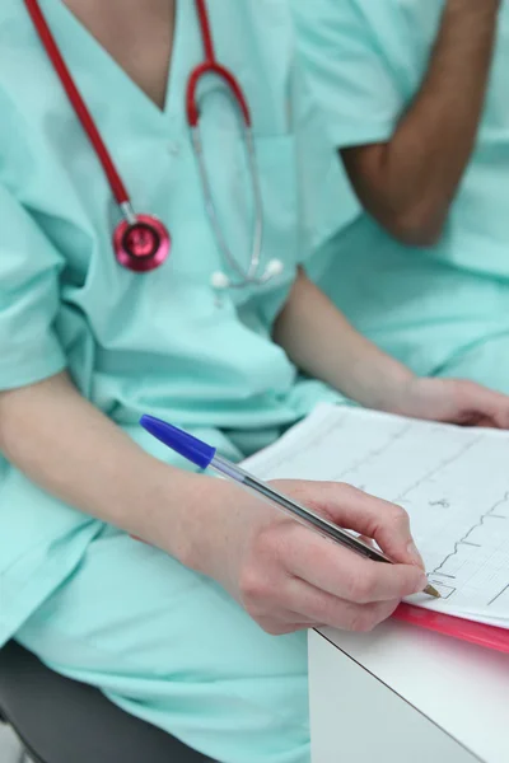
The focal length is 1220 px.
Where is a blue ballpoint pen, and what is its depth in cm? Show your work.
Pixel: (257, 487)
Edge pixels: (143, 419), (438, 594)
Span in pixels = sqrt((438 - 143)**2 + (594 - 419)**2) = 343 px
True span ~ 15.6 cm
Depth = focal length * true span / span in pixels = 1220 * 15.6 / 343 = 55.5 cm
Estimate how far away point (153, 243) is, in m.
0.751
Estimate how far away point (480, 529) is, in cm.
62.2
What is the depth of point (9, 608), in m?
0.699
